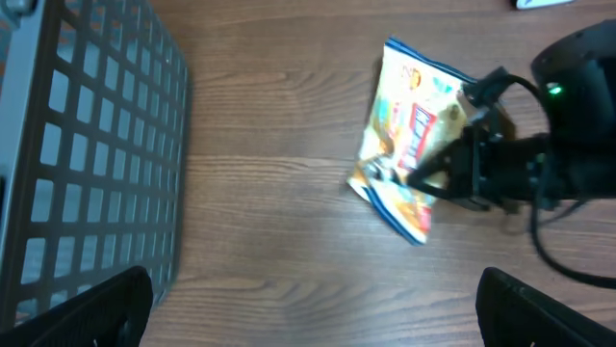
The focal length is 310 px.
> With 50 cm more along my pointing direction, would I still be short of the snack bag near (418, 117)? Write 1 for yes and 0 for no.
0
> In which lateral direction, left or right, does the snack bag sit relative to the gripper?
Right.
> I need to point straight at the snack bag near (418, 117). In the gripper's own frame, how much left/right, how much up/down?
13.5 cm right and 3.4 cm down.
